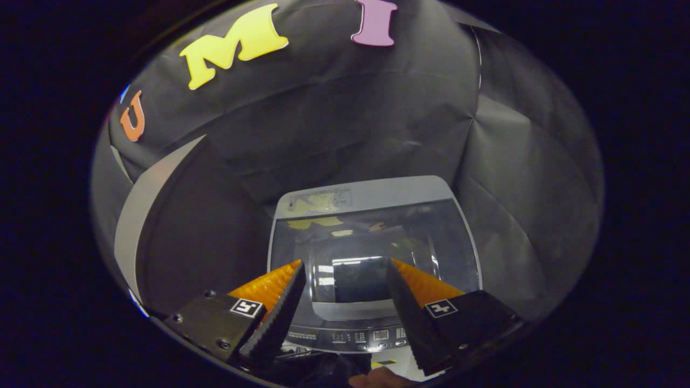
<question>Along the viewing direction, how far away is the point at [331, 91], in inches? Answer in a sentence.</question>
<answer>The distance between the lens and the point at [331, 91] is 17.4 inches.</answer>
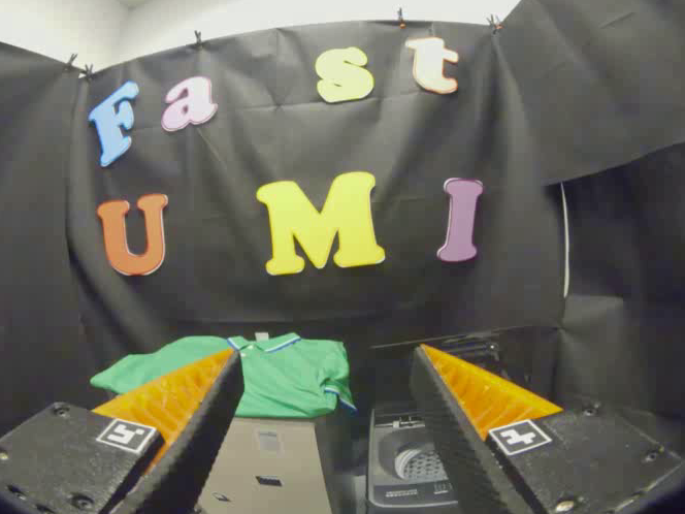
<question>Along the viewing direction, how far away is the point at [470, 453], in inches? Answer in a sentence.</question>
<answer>The distance between the lens and the point at [470, 453] is 2.9 inches.</answer>
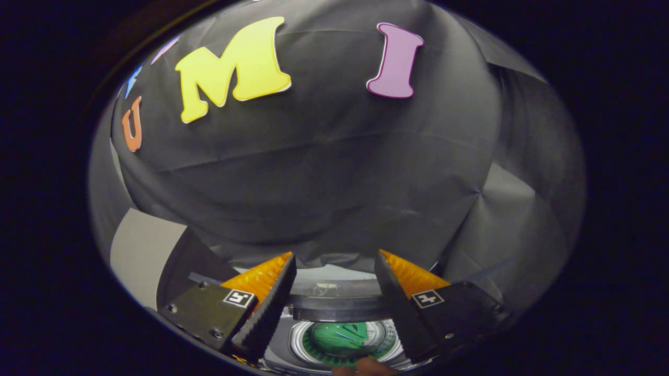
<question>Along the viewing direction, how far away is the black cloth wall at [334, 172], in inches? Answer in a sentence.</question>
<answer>The distance between the lens and the black cloth wall at [334, 172] is 19.8 inches.</answer>
